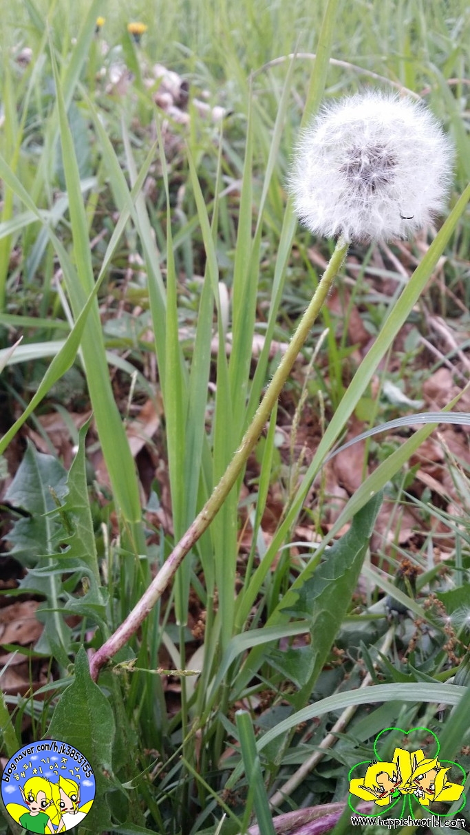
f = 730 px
please estimate depth for the spot at pixel (332, 596)
Its depth is about 23 cm.
Which sits closer to the camera, the green grass blade at pixel (93, 336) or the white dandelion puff, in this frame?
The white dandelion puff is nearer.
I'd like to know which is nearer the camera: the spot at pixel (182, 479) or the spot at pixel (415, 161).
It's the spot at pixel (415, 161).
camera to the dandelion stem at pixel (227, 477) distance pls
The camera is 20 cm from the dandelion stem at pixel (227, 477).
Looking at this photo, what's the depth of the broad green leaf at pixel (326, 597)?
It's roughly 23 cm from the lens.
